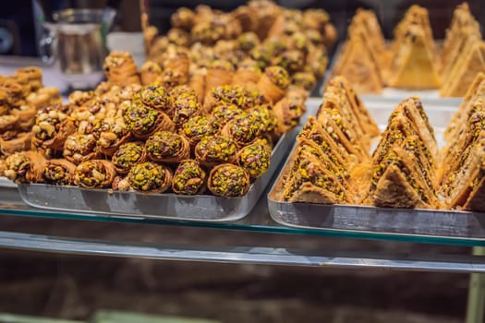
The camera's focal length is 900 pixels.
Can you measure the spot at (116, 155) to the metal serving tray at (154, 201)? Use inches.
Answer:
Around 2.6 inches, point to point.
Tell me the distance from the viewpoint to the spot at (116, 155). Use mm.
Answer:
Close to 1006 millimetres.
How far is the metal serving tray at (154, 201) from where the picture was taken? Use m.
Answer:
I'd say 1.001 metres.
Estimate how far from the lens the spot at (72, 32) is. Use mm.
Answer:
Maybe 1420 millimetres.
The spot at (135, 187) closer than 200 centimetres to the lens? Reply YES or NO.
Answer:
YES
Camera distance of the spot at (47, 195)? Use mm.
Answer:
Somewhere near 1041 millimetres.
